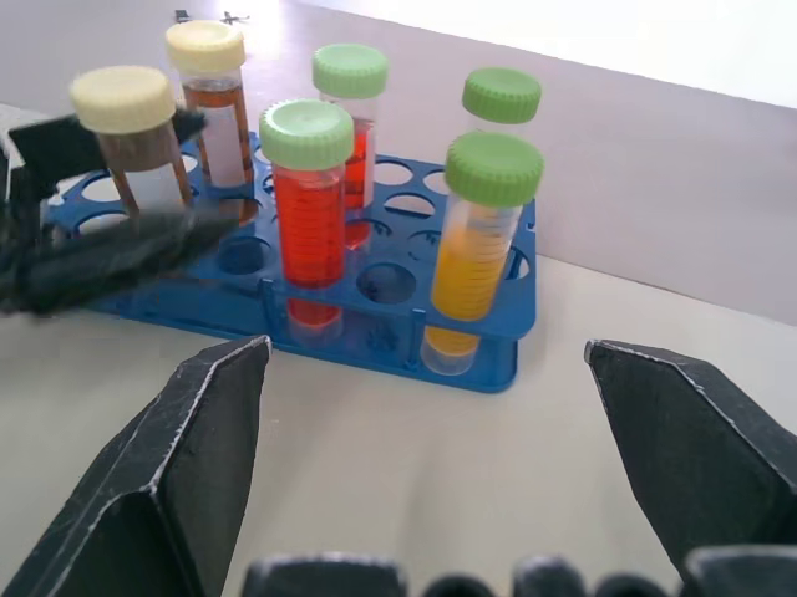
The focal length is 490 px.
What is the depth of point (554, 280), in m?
0.308
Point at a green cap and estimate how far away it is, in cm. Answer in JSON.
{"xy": [305, 133], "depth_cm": 17.6}
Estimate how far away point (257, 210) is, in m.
0.265
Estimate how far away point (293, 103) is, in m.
0.186
